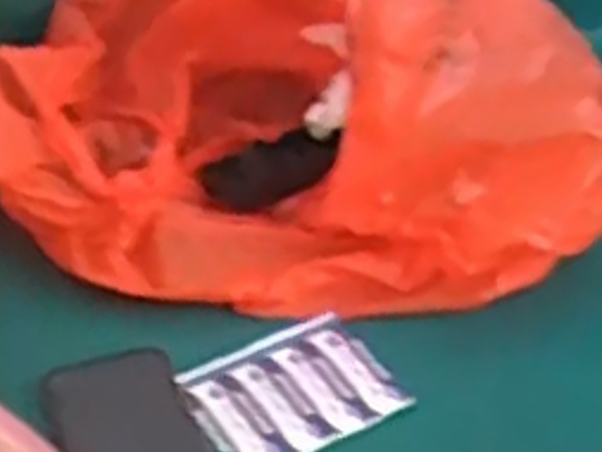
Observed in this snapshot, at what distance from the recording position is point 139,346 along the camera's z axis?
2.711 ft

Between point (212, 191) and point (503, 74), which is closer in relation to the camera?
point (503, 74)

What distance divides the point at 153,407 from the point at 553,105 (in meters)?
0.291

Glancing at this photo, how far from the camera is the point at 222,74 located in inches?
38.85

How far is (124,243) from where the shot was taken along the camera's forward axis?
0.869m

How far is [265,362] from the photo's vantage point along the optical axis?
2.723ft

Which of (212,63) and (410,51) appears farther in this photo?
(212,63)

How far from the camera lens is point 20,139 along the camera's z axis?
89.3cm

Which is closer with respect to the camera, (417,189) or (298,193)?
(417,189)

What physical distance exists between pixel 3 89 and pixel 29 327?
0.619 feet

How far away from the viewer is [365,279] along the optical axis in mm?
849

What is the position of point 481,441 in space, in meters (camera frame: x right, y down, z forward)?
(0.101, 0.120, 0.773)

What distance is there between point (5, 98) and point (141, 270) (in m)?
0.160

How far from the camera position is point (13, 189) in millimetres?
863

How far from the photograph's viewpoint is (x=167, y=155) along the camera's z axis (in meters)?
0.892

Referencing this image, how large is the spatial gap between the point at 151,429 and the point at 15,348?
3.85 inches

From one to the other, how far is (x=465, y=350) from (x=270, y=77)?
0.264 meters

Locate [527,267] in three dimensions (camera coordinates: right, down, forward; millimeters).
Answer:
(134, 25, 828)

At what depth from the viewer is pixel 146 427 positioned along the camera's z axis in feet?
2.576

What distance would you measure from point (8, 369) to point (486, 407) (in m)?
0.276

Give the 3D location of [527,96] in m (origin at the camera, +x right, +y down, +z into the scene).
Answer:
(0.130, -0.074, 0.815)
